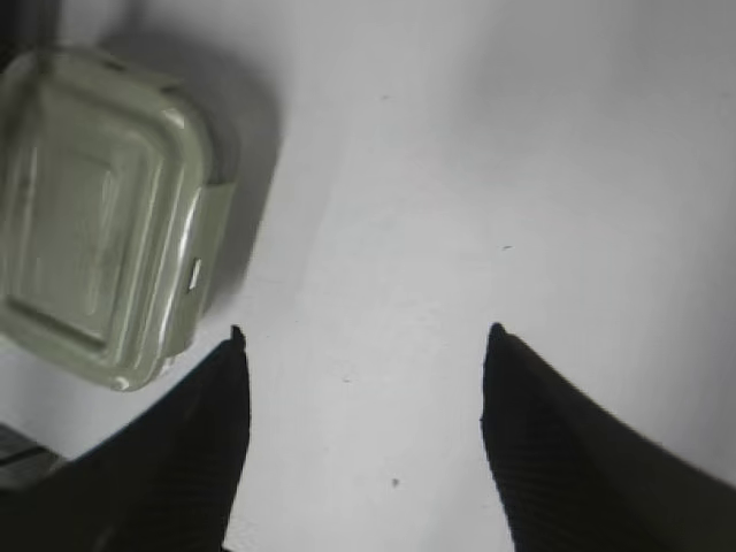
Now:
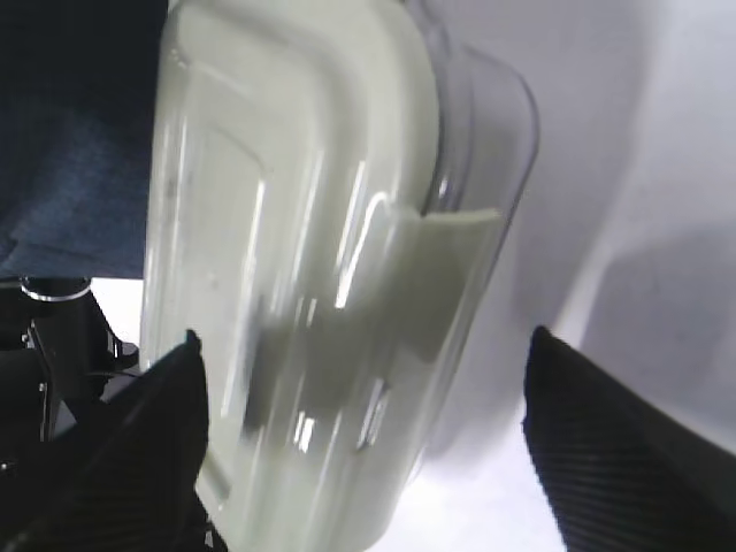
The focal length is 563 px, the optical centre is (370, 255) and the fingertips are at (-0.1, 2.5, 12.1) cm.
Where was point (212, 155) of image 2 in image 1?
[61, 165]
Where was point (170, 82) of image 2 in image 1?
[26, 125]
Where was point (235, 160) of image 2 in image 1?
[85, 166]
